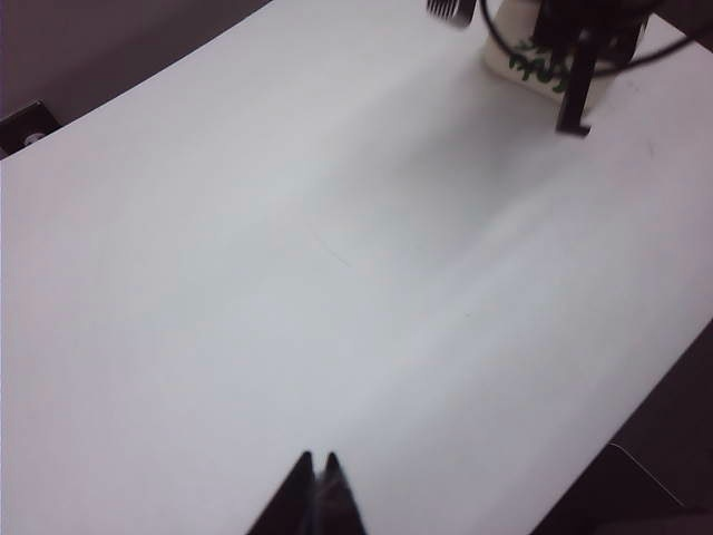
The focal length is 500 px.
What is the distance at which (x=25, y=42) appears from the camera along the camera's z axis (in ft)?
2.138

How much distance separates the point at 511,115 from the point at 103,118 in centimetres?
33.2

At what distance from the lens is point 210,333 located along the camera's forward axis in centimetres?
34.2

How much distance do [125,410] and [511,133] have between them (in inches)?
13.71

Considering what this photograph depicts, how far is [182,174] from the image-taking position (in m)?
0.391

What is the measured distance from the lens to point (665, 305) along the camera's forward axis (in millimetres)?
355

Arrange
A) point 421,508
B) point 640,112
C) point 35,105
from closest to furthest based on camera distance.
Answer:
point 421,508 < point 640,112 < point 35,105

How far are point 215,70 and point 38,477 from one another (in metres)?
0.327

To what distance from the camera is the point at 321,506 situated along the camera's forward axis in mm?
84

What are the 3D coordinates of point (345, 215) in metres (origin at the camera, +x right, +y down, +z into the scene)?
(-0.015, -0.040, 0.379)

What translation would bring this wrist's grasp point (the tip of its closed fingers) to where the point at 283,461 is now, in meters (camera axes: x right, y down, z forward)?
(-0.041, 0.080, 0.216)

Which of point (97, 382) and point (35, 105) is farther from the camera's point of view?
point (35, 105)

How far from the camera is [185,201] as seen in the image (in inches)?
15.03

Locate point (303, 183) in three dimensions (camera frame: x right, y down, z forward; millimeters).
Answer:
(-48, -66, 390)

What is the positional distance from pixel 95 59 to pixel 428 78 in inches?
21.93

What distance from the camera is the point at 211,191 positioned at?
1.265 ft

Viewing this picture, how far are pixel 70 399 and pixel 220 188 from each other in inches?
6.89

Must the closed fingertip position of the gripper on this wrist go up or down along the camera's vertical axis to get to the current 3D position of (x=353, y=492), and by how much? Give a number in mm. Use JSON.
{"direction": "down", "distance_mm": 96}

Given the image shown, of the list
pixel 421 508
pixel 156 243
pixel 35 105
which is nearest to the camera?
pixel 421 508

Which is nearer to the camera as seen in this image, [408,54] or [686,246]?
[686,246]

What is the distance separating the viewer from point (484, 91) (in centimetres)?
42.8

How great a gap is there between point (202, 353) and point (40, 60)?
0.587 m

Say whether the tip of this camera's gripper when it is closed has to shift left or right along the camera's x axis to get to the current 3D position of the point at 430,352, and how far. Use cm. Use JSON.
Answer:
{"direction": "right", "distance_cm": 5.3}

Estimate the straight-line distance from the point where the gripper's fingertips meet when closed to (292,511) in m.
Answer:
0.015

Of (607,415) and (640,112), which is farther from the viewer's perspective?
(640,112)

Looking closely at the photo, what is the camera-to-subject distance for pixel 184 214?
1.238 feet

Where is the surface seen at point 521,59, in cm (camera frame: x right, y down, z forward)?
(12.2, -16.4, 39.9)
